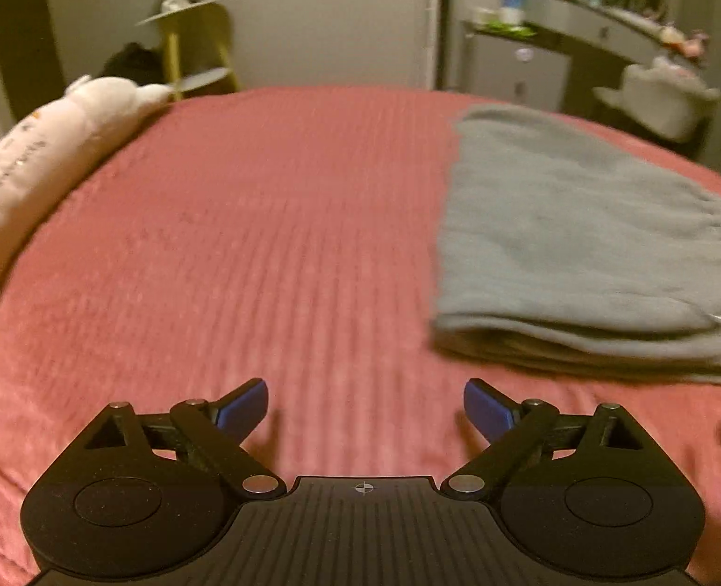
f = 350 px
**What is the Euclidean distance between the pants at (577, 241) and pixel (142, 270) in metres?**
0.327 meters.

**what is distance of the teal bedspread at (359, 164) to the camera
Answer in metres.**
No teal bedspread visible.

